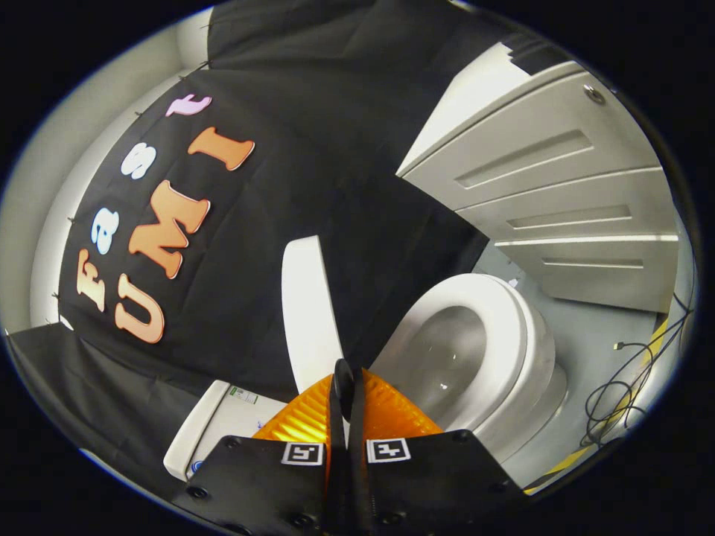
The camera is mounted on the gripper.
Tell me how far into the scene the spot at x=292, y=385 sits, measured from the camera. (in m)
about 0.979 m

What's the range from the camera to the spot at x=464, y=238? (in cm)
about 109.7 cm

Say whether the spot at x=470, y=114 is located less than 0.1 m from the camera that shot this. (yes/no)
no

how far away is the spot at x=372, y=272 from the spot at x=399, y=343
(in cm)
about 53.8 cm

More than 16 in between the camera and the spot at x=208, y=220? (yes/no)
yes

